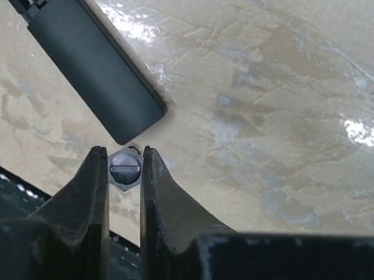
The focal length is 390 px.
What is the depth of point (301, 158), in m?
0.212
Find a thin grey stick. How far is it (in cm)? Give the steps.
Location: (124, 166)
Opposite edges: (125, 148), (125, 190)
Size in the image = 190 − 148 = 42 px
Actual size ≈ 1.4 cm
Distance = focal length × actual size / size in the image = 390 × 1.4 / 42 = 13.0 cm
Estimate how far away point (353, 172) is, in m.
0.203
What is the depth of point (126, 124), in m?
0.229
